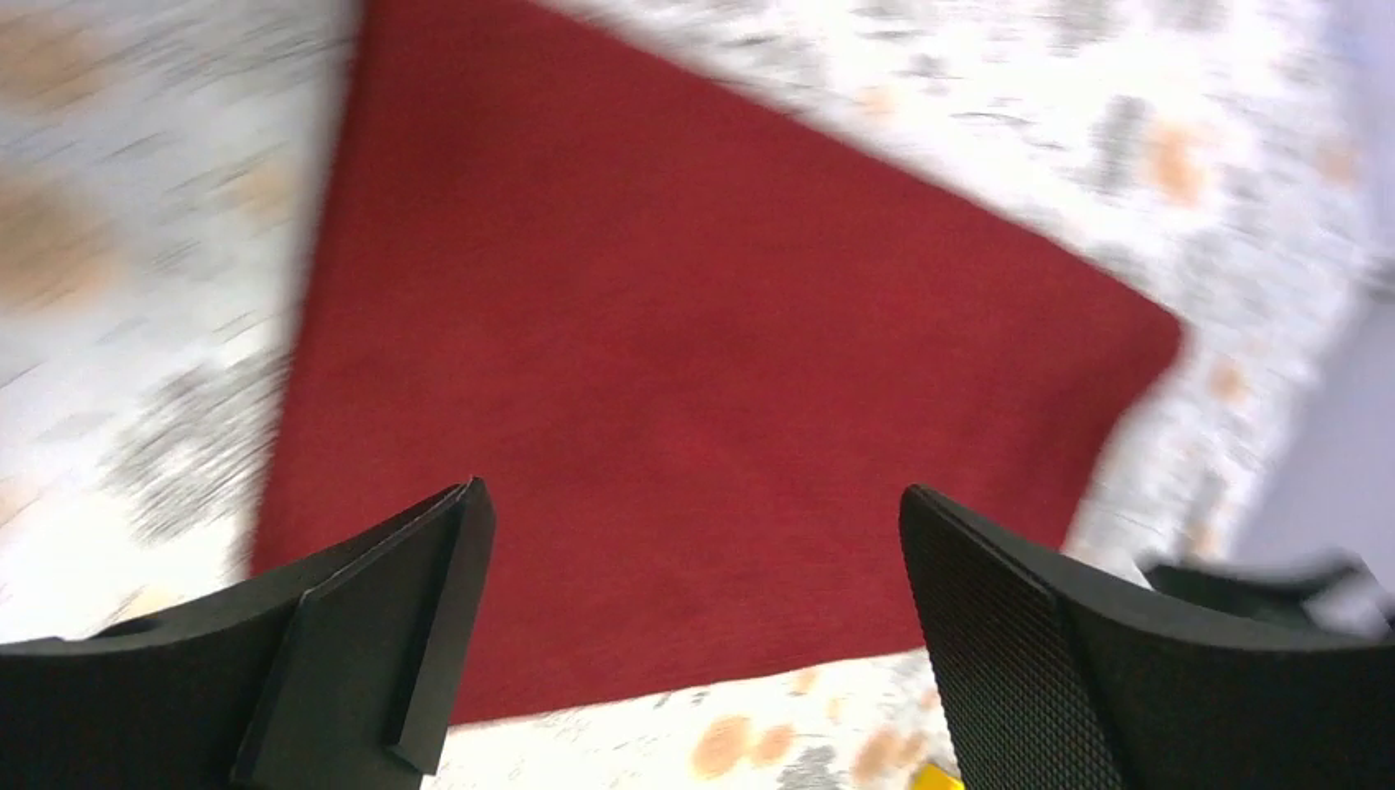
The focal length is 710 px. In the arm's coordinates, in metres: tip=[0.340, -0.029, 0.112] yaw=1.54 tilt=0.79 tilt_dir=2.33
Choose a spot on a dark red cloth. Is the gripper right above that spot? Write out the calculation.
Dark red cloth: at (660, 316)
Going straight down, the gripper lands at: (512, 373)
Offset right in the image ≈ 0.056 m
Offset up in the image ≈ 0.012 m
Image right, in the arm's axes = (cos(yaw), sin(yaw)) = (cos(1.54), sin(1.54)) = (0.031, 1.000)
Image up, in the arm's axes = (-sin(yaw), cos(yaw)) = (-1.000, 0.031)
Move = offset right * image right + offset up * image up = 0.056 * (0.031, 1.000) + 0.012 * (-1.000, 0.031) = (-0.010, 0.056) m
Goal = tip + move = (0.340, -0.029) + (-0.010, 0.056) = (0.330, 0.027) m
Length of the move = sqrt((-0.010)^2 + 0.056^2) = 0.057 m
Lined up (within 0.02 m)? 0.057 >= 0.02, so no
